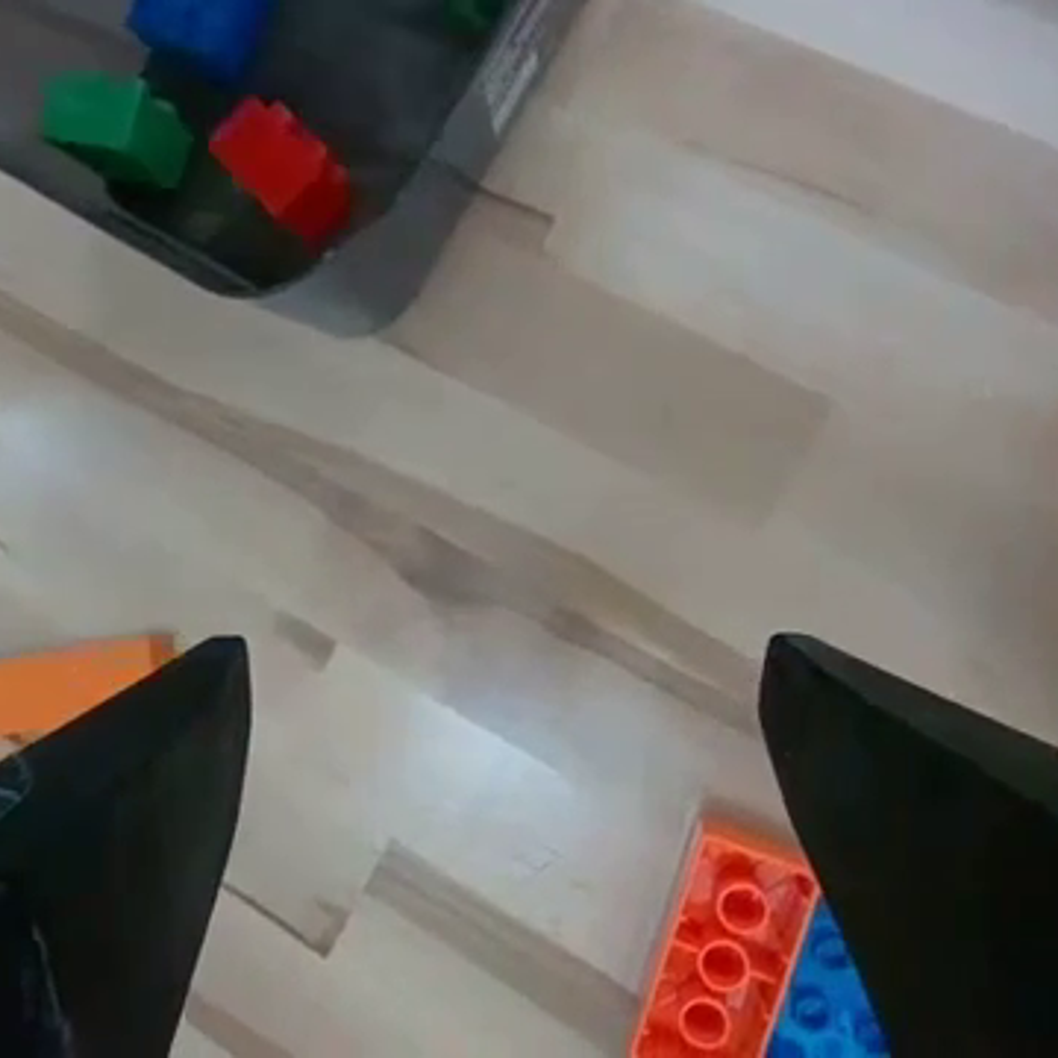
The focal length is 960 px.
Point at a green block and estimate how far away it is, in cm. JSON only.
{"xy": [113, 127], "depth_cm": 27.9}
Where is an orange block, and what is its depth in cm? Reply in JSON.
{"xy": [747, 883], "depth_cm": 24.8}
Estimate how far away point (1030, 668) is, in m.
0.255
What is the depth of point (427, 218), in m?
0.263
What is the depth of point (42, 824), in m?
0.064
